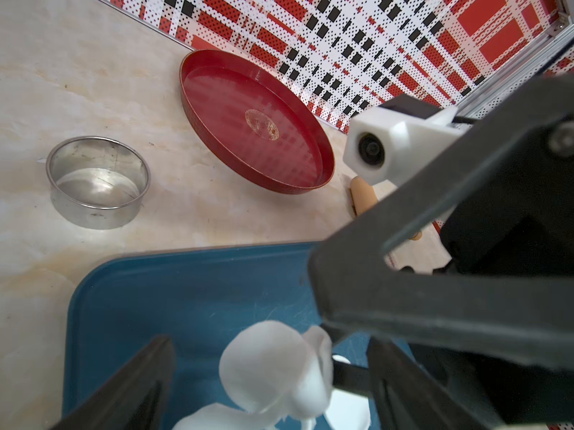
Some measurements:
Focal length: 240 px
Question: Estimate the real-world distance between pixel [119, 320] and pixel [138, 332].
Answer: 1.6 cm.

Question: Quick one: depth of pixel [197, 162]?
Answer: 29.5 cm.

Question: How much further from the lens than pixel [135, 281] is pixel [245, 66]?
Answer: 29.2 cm.

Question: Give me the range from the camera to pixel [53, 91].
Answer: 22.6 cm.

